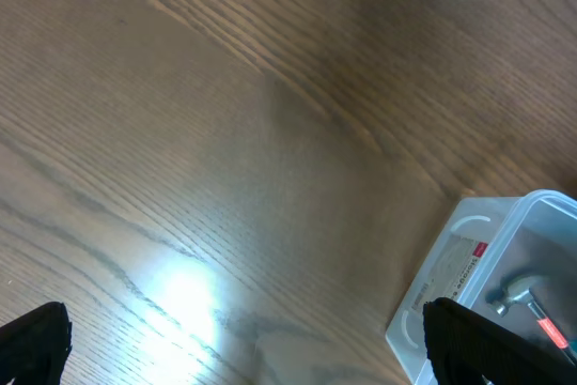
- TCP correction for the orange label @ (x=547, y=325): 28 centimeters to the right, then 19 centimeters down.
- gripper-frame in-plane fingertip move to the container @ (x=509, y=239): 18 centimeters to the right, then 6 centimeters down.
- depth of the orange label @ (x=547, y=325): 33 centimeters.
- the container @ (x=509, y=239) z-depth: 24 centimeters.
